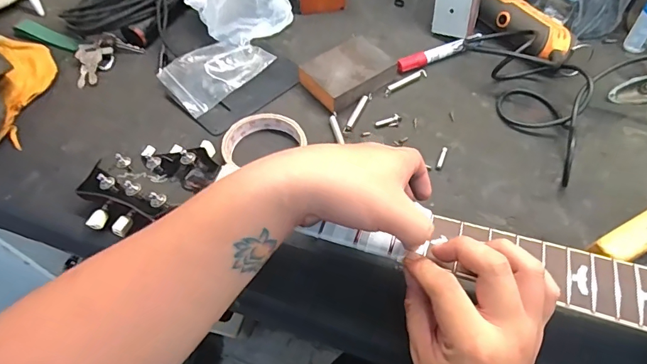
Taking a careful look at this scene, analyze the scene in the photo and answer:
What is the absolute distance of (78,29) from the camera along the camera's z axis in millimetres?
574

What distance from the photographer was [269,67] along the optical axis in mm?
524

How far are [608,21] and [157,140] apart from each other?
61.7 cm

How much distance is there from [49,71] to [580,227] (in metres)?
0.623

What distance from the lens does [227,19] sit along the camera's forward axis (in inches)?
22.50

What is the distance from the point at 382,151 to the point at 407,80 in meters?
0.246

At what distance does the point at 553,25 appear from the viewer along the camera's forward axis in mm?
512

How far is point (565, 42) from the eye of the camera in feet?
1.655

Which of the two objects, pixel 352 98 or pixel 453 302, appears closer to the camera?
pixel 453 302

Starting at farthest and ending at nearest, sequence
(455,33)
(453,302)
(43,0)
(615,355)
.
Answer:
(43,0), (455,33), (615,355), (453,302)

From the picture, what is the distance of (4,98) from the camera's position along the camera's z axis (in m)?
0.492

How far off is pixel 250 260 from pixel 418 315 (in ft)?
0.421

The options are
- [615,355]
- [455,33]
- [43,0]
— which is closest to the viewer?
[615,355]

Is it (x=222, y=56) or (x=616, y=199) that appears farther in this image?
(x=222, y=56)

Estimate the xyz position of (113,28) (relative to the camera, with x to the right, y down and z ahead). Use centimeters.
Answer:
(-25.9, -19.1, 56.8)

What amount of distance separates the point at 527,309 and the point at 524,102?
32.0 cm

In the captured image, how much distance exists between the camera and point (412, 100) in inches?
20.20

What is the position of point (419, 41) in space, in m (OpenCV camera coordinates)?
(0.134, -0.195, 0.583)

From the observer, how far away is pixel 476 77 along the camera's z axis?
1.745 ft

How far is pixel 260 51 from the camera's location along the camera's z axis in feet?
1.773

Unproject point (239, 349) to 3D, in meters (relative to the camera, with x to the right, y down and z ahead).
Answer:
(-0.204, 0.418, 1.054)

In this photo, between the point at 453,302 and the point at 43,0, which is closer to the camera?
the point at 453,302

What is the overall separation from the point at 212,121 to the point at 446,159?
26.8cm
